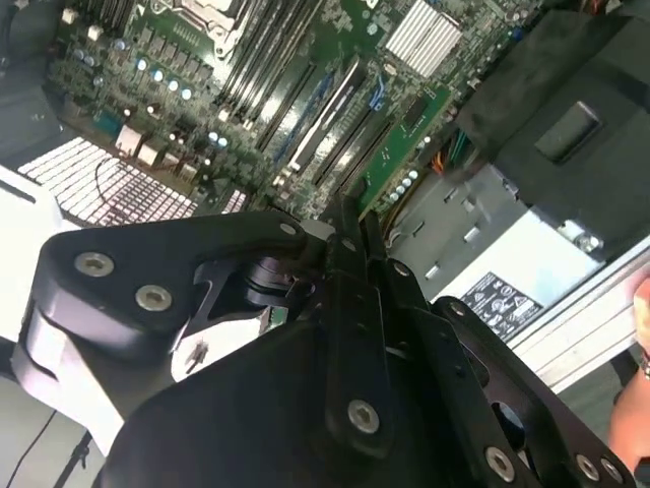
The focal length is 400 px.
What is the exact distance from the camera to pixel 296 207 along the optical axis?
15.73 inches

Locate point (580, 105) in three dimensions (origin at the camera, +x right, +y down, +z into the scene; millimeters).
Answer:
(139, -73, 215)

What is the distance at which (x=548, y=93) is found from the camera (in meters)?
0.23

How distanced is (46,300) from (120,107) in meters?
0.34

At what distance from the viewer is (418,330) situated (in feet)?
0.32

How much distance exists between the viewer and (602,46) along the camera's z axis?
0.21m

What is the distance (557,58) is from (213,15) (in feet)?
0.80

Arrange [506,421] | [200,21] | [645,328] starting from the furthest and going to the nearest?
[645,328]
[200,21]
[506,421]

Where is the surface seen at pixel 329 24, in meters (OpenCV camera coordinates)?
(0.005, -0.170, 0.314)

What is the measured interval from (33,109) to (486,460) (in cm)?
35.7

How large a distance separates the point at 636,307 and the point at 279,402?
54.8 centimetres

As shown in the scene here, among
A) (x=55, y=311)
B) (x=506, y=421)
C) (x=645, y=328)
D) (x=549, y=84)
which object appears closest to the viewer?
(x=55, y=311)

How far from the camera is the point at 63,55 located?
0.34 meters

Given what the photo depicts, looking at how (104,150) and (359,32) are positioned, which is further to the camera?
(104,150)

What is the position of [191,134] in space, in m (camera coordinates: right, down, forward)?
(-0.120, -0.097, 0.365)

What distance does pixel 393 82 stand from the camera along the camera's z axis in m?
0.34

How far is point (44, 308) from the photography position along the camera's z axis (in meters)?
0.07

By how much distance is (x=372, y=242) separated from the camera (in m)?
0.14

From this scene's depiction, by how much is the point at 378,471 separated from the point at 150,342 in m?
0.04

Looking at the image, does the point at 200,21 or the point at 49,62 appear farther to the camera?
the point at 49,62

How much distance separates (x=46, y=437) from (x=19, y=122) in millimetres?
1906

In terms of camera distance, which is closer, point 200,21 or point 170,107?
point 200,21

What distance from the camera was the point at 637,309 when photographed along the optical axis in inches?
18.31
